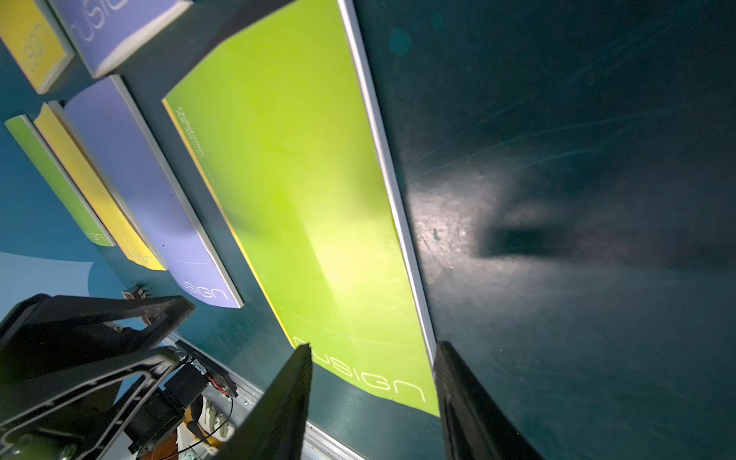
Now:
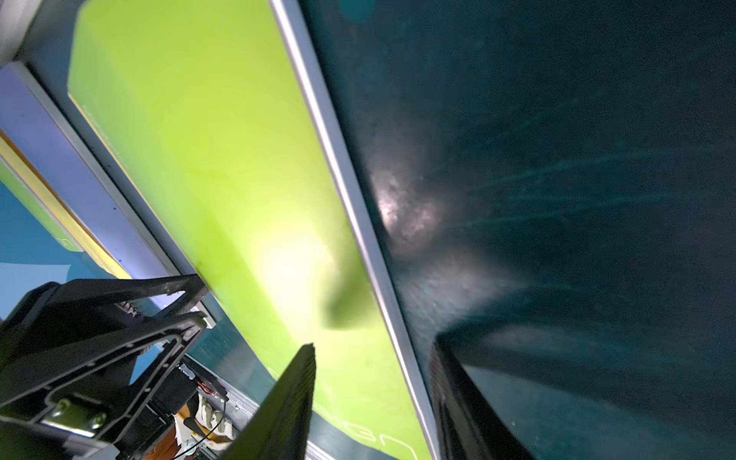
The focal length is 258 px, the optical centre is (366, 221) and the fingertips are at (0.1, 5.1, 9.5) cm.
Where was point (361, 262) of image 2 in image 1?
[390, 216]
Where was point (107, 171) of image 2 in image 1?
[171, 164]
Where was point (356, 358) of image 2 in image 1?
[377, 304]
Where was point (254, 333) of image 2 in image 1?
[289, 299]
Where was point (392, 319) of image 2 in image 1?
[410, 262]
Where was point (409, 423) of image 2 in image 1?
[420, 360]
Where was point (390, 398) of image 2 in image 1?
[404, 337]
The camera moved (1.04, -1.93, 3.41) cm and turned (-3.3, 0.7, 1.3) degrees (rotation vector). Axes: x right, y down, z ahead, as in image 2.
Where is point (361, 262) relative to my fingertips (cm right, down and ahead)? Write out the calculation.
Same point in image 1: (390, 216)
Lens distortion: small
Corrected for the turn = (390, 216) rotated by (3.3, -0.7, -1.3) degrees = (387, 201)
Shift in y = 201 - 262 = -61 px
Pixels from centre = 201 - 221 = -20 px
Depth = (focal length × move down - pixels from centre × move ahead) / shift = (258 × (-1.93) - (-20) × 3.41) / (-61) = (-497.94 - (-68.2)) / (-61) = -429.74 / (-61) = 7.0 cm
Right of the camera = (x - centre x) × depth / focal length = (361 - 366) × 7.0 / 258 = -0.1 cm
Down from the camera = (y - centre y) × depth / focal length = (262 - 221) × 7.0 / 258 = 1.1 cm
Offset = (right, down, depth) - fingertips = (-0.1, 1.1, 7.0) - (0.1, 5.1, 9.5) = (-0.2, -4.0, -2.5) cm
Is that point where the fingertips would close? no
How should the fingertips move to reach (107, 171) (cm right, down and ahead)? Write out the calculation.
Same point in image 1: (171, 164)
Lens distortion: small
Corrected for the turn = (171, 164) rotated by (3.3, -0.7, -1.3) degrees = (162, 152)
Shift in x = 162 - 107 = 55 px
Pixels from centre = 162 - 366 = -204 px
Depth = (focal length × move right - pixels from centre × move ahead) / shift = (258 × 1.04 - (-204) × 3.41) / 55 = (268.32 - (-695.64)) / 55 = 963.96 / 55 = 17.5 cm
Right of the camera ≈ -17.6 cm
Down from the camera ≈ -3.1 cm
Offset = (right, down, depth) - fingertips = (-17.6, -3.1, 17.5) - (0.1, 5.1, 9.5) = (-17.7, -8.2, 8.0) cm
Is that point where the fingertips would close? no
